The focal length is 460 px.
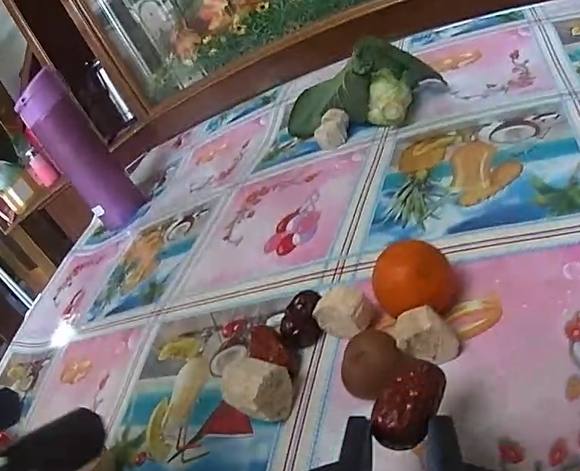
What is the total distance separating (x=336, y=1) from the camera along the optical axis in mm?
1165

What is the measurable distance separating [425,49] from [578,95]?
0.196 meters

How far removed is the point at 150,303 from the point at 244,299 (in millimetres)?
106

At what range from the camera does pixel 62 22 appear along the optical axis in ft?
4.760

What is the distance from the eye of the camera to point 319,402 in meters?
0.179

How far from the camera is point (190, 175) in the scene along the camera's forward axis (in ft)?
1.744

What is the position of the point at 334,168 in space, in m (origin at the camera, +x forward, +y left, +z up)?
(0.339, -0.032, 0.050)

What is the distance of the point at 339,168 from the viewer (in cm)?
33.4

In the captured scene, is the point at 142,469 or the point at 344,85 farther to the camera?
the point at 344,85

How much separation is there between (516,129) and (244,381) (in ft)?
0.724

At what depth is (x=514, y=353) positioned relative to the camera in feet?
0.482

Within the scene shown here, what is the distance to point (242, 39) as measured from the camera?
1293 millimetres

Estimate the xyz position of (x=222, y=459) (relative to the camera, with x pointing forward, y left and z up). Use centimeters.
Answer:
(18.3, 3.3, -9.5)

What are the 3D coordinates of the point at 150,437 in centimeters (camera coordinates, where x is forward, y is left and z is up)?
(22.2, 8.0, -10.3)

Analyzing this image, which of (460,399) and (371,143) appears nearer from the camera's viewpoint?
(460,399)

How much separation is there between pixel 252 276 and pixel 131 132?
1.406m

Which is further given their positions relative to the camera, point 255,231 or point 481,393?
point 255,231

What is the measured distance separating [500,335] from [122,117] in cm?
172.8

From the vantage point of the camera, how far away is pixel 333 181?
0.322m

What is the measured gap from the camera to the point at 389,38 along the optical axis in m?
1.122

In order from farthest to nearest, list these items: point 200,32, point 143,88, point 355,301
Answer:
point 143,88, point 200,32, point 355,301

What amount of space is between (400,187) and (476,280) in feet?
0.331

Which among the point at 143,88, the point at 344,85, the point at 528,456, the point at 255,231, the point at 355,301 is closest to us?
the point at 528,456
